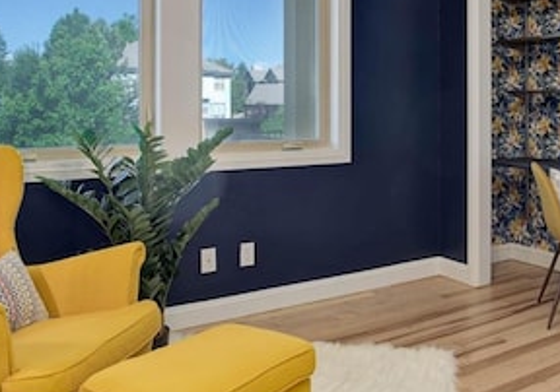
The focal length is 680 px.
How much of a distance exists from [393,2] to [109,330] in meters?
2.78

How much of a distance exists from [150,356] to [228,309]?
1.69 meters

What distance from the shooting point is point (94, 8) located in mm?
3419

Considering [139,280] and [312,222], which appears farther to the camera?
[312,222]

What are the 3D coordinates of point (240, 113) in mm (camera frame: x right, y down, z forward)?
(-211, -466, 3810)

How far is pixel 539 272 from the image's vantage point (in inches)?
175

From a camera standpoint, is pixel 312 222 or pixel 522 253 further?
pixel 522 253

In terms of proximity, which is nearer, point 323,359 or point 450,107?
point 323,359

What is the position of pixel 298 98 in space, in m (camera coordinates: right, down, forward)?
(0.12, -0.59, 4.02)

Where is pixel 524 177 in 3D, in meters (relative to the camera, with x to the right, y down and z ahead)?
(1.76, -0.13, 4.71)

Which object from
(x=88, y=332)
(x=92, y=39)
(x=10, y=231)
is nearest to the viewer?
(x=88, y=332)

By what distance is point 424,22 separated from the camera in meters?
4.28

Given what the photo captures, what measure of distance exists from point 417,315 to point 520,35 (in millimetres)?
2228

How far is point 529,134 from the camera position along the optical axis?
4.63m

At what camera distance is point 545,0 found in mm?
4386

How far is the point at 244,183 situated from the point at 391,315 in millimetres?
1076

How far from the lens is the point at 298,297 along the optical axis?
3.96m

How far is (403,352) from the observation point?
3.11 m

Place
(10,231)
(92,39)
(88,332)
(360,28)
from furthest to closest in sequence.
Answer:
(360,28), (92,39), (10,231), (88,332)

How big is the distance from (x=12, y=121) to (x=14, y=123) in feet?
0.04

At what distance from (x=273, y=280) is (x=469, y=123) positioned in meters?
1.54

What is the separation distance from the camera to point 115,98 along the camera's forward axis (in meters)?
3.49

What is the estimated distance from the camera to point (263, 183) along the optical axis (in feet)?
12.6
